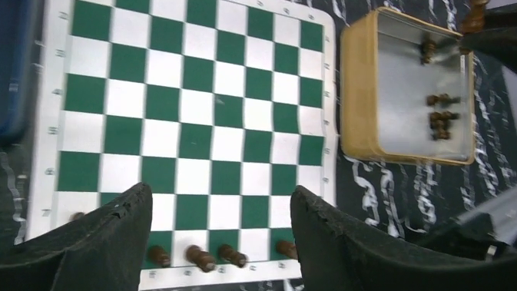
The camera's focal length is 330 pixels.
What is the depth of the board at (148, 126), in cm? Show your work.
Real size ≈ 33.2 cm
Edge pixels: (37, 118), (334, 142)
Size in the image = √((334 - 37)² + (142 - 118)²) = 298 px
Depth = focal length · real size / size in the image = 330 · 33.2 / 298 = 36.8 cm
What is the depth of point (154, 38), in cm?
34.3
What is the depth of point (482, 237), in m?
0.483
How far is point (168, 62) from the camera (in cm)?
34.7
